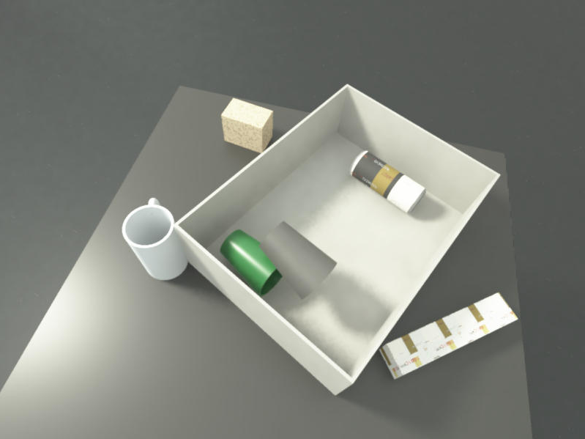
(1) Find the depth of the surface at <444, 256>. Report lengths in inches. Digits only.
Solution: 25.1
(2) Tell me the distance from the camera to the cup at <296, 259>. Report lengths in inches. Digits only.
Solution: 19.1
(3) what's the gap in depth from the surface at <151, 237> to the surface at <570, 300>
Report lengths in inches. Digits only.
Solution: 37.2
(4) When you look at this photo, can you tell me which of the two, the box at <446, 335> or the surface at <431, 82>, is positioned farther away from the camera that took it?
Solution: surface at <431, 82>
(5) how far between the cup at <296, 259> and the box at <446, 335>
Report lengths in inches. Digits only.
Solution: 9.6
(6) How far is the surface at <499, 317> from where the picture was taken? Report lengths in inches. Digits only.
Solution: 21.5
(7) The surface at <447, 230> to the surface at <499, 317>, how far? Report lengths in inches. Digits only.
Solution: 6.8
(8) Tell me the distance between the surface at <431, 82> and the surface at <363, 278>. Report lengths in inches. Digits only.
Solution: 77.0
